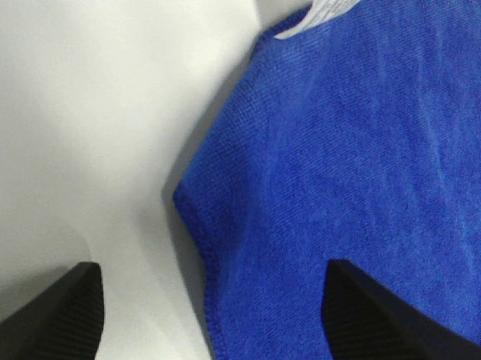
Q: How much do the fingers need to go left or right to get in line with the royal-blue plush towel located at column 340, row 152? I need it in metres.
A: Right 0.056m
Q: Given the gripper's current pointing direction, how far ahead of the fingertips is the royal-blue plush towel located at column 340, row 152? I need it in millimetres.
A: 67mm
